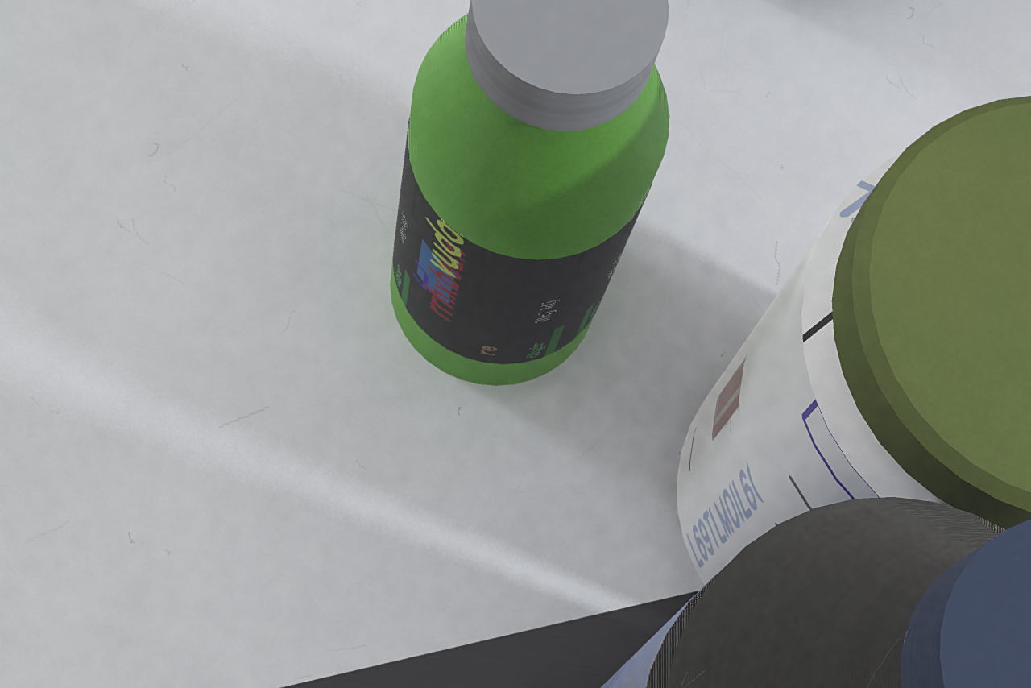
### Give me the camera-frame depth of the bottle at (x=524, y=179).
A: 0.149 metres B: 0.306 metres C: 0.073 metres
B

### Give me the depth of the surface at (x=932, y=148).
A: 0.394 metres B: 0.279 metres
B

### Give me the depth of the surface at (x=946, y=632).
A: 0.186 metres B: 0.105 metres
A

